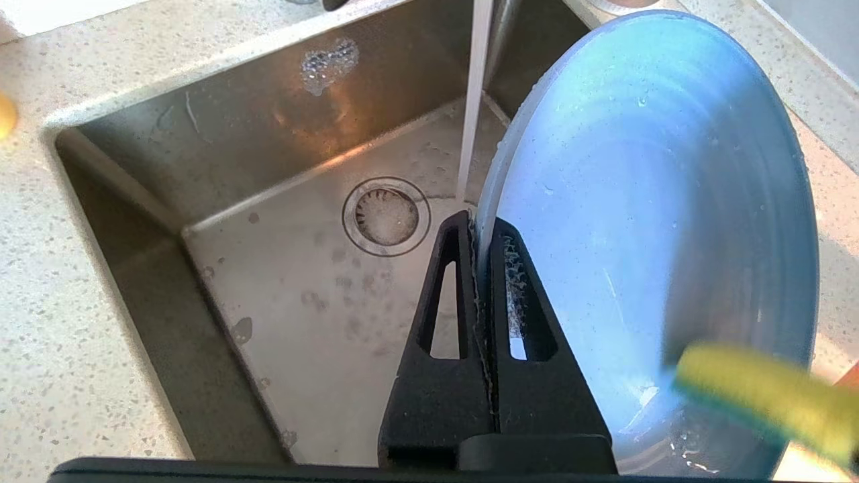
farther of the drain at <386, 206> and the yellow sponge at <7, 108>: The drain
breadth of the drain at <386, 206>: 5 in
